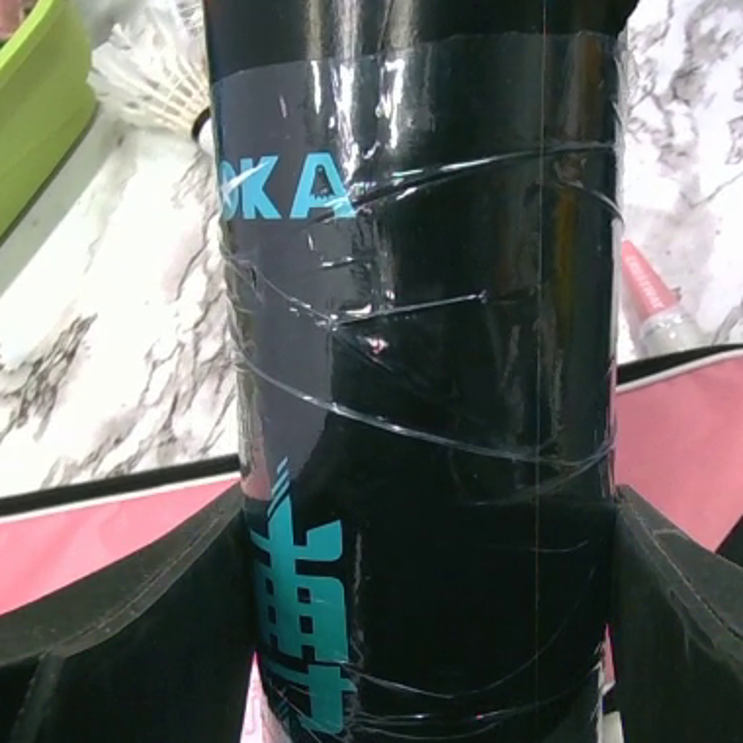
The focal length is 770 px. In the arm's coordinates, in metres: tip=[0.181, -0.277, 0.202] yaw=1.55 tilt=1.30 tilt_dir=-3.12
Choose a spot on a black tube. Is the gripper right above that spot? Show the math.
Black tube: pixel (427, 323)
Spot straight below the gripper: (437, 504)
Error right in the picture ≈ 0.010 m
Error up in the picture ≈ 0.005 m
Picture right, in the arm's axes = (cos(yaw), sin(yaw)) = (cos(1.55), sin(1.55)) = (0.021, 1.000)
Picture up, in the arm's axes = (-sin(yaw), cos(yaw)) = (-1.000, 0.021)
Move = error right × picture right + error up × picture up = 0.010 × (0.021, 1.000) + 0.005 × (-1.000, 0.021) = (-0.005, 0.010) m
Target = tip + move = (0.181, -0.277) + (-0.005, 0.010) = (0.176, -0.267) m
Distance to move = √((-0.005)² + 0.010²) = 0.011 m
Lined up (within 0.02 m)? 0.011 < 0.02, so yes
